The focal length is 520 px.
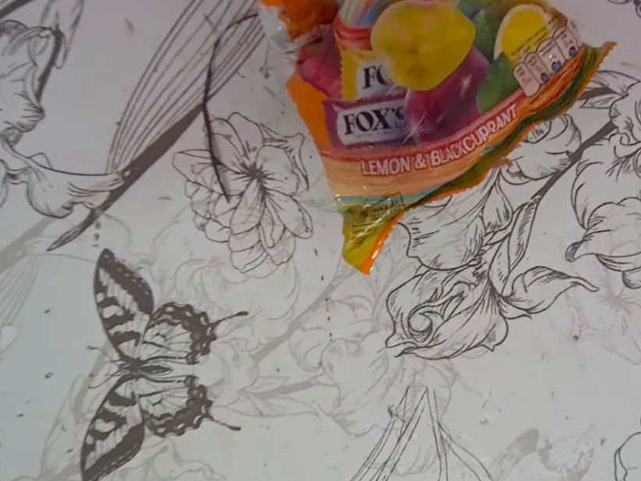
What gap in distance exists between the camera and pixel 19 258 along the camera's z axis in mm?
247

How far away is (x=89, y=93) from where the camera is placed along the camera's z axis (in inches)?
9.75

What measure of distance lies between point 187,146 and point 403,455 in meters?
0.154

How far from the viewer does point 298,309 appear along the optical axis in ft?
0.753

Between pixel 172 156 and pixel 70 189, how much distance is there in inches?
1.74

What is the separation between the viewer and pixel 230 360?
232mm

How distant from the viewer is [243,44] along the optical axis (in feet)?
0.785

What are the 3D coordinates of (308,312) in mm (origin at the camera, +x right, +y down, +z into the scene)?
(-3, 29, 229)

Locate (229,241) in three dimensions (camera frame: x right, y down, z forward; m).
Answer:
(-0.036, 0.001, 0.235)

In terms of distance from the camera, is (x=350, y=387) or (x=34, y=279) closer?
(x=350, y=387)

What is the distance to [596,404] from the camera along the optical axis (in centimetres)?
20.8

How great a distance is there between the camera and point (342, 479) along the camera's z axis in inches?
8.76

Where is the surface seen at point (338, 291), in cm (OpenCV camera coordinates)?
(0.9, 2.1, 22.7)

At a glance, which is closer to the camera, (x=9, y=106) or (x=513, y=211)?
(x=513, y=211)

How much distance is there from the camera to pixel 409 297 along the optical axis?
0.223 m

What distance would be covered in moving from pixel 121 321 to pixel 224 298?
4.3cm

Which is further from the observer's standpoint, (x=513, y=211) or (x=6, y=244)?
(x=6, y=244)

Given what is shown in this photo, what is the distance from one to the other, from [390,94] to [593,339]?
0.433ft

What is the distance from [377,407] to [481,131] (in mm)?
115

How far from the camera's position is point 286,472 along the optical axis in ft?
0.742

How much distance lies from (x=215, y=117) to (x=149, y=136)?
29 mm
